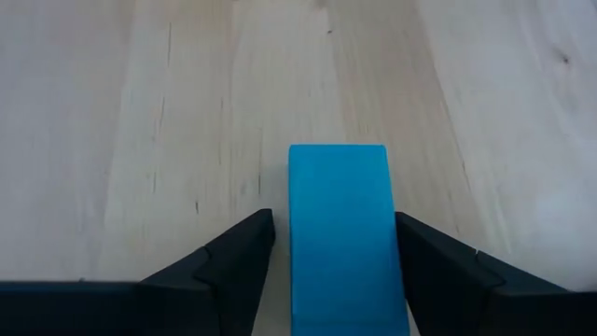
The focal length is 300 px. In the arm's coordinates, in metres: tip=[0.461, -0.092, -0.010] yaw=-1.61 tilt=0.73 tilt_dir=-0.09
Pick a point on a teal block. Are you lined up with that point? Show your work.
Teal block: pixel (339, 187)
Spot straight below the gripper: (329, 223)
Gap right in the picture ≈ 0.001 m
Gap up in the picture ≈ 0.005 m
Picture right, in the arm's axes = (cos(yaw), sin(yaw)) = (cos(-1.61), sin(-1.61)) = (-0.039, -0.999)
Picture up, in the arm's axes = (-sin(yaw), cos(yaw)) = (0.999, -0.039)
Move = gap right · picture right + gap up · picture up = 0.001 · (-0.039, -0.999) + 0.005 · (0.999, -0.039) = (0.005, -0.001) m
Goal = tip + move = (0.461, -0.092) + (0.005, -0.001) = (0.466, -0.093) m
Distance to move = √(0.005² + (-0.001)²) = 0.005 m
Lined up (within 0.02 m)? 0.005 < 0.02, so yes
